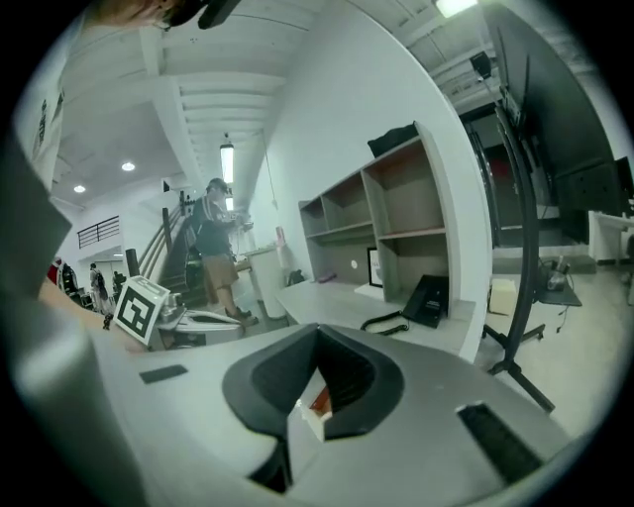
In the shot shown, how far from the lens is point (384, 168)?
0.534 m

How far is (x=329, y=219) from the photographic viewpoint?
809 mm

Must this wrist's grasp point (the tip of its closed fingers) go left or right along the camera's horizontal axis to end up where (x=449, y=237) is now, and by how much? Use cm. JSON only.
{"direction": "right", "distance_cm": 36.7}

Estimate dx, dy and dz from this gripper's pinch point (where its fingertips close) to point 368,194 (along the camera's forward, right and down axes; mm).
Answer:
(426, 195, -263)

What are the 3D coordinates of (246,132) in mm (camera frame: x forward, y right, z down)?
(1807, -1115, -1813)

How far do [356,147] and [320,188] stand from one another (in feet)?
1.299

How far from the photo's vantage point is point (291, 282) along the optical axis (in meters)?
1.387

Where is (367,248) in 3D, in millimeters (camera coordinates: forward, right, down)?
(778, 261, -9)

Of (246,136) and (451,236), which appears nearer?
(451,236)

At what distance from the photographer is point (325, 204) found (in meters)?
0.801

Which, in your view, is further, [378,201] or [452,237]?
[378,201]

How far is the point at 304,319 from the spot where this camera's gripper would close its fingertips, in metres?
0.539

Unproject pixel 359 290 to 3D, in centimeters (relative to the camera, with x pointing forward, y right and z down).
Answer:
(74.9, 21.2, 21.5)

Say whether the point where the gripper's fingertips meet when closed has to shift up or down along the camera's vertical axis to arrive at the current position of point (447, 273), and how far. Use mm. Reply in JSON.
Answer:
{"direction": "down", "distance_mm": 36}

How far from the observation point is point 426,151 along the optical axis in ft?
1.028

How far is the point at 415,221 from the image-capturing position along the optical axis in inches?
20.22

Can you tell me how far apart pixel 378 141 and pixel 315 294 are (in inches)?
32.06

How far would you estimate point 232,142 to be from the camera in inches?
75.56

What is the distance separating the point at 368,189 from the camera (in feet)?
1.745

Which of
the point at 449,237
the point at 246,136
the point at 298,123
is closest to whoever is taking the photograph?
the point at 449,237

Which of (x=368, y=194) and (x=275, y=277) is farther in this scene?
(x=275, y=277)

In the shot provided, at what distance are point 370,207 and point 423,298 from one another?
14.71 inches

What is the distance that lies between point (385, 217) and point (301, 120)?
1067 mm

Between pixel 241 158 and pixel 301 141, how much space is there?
7.055ft

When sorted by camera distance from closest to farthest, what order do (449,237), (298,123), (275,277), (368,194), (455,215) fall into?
(449,237) < (455,215) < (368,194) < (298,123) < (275,277)

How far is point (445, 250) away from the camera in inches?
17.31

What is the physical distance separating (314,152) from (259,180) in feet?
6.256
